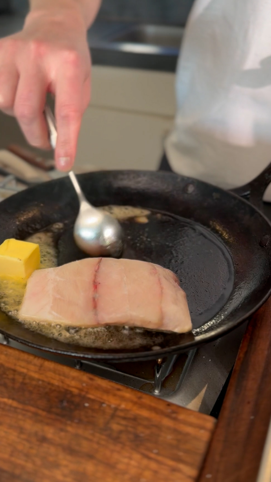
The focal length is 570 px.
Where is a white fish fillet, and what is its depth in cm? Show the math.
Pixel: (107, 295)
Endpoints: (26, 291), (186, 301)
Size in pixels = √((186 − 26)² + (301 − 291)²) = 160 px
True size ≈ 13.2 cm
Depth = focal length × true size ÷ size in pixels = 570 × 13.2 ÷ 160 = 47.0 cm
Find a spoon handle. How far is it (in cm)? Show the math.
Pixel: (54, 143)
Endpoints: (45, 104), (82, 201)
Size in pixels = √((82 − 45)² + (201 − 104)²) = 104 px
True size ≈ 10.1 cm
Depth = focal length × true size ÷ size in pixels = 570 × 10.1 ÷ 104 = 55.4 cm
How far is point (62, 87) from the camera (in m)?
0.52
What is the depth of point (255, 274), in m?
0.50
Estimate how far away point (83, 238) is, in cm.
54.6
